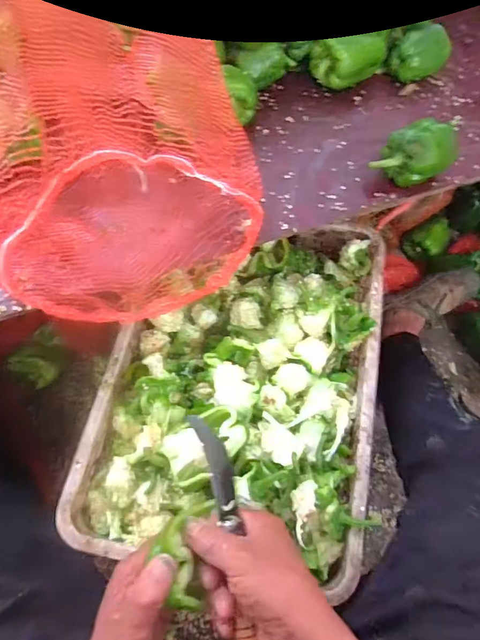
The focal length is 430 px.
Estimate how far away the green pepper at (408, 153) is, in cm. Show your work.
Edges: (369, 167), (455, 127)
Actual size ≈ 13.3 cm
Apparent size = √((455 − 369)² + (167 − 127)²) = 95 px
Depth = focal length × actual size / apparent size = 430 × 13.3 / 95 = 60.2 cm
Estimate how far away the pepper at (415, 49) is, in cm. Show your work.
Edges: (389, 53), (451, 53)
Actual size ≈ 10.0 cm
Apparent size = 451 − 389 = 62 px
Depth = focal length × actual size / apparent size = 430 × 10.0 / 62 = 69.4 cm
